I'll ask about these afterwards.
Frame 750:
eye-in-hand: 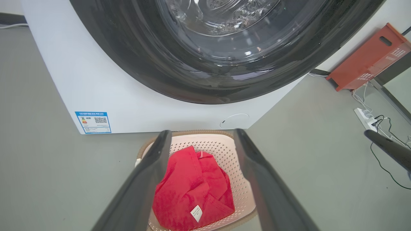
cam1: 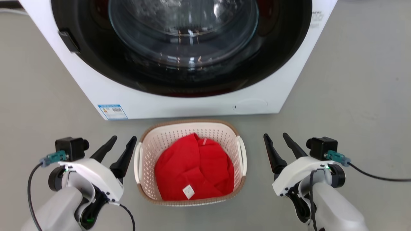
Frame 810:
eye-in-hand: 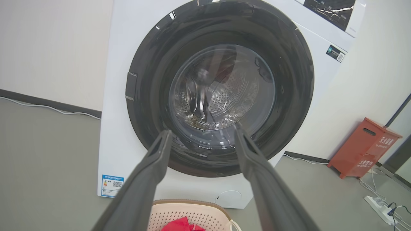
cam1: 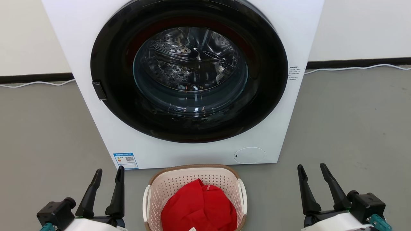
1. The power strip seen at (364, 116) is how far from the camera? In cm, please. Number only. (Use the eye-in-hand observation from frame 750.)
95.4
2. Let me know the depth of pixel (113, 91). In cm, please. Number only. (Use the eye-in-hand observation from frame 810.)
36.1
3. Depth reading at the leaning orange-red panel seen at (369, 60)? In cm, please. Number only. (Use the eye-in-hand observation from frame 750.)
90.5
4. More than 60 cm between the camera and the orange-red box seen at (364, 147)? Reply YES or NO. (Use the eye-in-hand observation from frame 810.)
YES
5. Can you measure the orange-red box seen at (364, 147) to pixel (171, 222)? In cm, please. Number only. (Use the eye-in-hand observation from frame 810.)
129.1
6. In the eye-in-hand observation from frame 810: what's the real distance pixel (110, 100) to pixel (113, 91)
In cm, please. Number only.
2.3
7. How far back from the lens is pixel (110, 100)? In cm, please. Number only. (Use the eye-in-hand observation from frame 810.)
36.8
